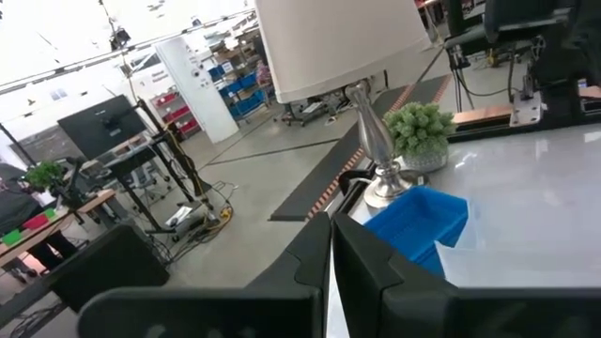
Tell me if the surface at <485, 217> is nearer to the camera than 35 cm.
no

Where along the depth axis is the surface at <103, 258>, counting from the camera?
It's 227 cm away.

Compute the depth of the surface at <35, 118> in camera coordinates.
Looks like 411 cm.

